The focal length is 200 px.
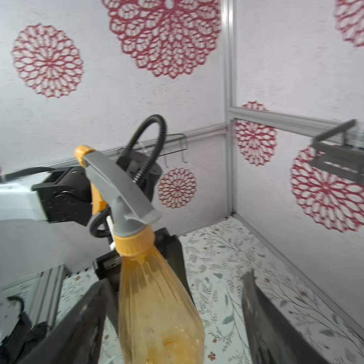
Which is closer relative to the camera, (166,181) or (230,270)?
(230,270)

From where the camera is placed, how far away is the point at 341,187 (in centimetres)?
47.9

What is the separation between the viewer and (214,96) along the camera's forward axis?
0.749 m

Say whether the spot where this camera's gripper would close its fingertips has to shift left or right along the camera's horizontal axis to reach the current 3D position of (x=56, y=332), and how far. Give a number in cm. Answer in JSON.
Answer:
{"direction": "left", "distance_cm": 3.7}

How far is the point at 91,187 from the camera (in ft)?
0.977

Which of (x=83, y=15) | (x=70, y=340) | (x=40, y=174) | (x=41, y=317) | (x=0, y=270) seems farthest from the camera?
(x=0, y=270)

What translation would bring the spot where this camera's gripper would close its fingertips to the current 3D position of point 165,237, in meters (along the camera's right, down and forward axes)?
(-0.018, 0.017, 0.166)

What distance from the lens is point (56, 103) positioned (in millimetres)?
586

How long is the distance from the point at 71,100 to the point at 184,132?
0.382 meters

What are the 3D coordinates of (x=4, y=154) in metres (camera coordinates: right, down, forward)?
(-0.530, -0.078, 0.586)

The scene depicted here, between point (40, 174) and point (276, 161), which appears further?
point (276, 161)

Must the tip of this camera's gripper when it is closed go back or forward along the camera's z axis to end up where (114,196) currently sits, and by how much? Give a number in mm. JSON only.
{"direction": "forward", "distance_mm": 42}

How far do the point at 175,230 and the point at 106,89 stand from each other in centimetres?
58.6

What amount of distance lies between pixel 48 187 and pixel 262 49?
0.626 meters

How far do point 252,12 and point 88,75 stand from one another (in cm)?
50.1

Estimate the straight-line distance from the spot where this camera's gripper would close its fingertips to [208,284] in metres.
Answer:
0.601

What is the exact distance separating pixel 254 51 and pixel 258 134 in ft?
0.756

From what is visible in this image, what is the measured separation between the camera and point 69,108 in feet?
1.975

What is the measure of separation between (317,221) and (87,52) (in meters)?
0.778

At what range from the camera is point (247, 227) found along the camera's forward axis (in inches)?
33.21

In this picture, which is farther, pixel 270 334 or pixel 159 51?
pixel 159 51

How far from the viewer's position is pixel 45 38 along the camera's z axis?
52.6 cm

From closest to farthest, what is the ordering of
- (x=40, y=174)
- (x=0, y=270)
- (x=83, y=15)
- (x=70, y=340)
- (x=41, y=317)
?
(x=70, y=340) < (x=40, y=174) < (x=83, y=15) < (x=41, y=317) < (x=0, y=270)

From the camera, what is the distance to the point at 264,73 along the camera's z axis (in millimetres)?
594

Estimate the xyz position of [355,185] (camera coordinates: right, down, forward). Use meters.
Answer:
(0.372, 0.007, 0.453)

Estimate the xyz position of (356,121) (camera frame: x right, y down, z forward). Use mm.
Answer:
(327, -107, 394)

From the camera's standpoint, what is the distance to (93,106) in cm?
62.2
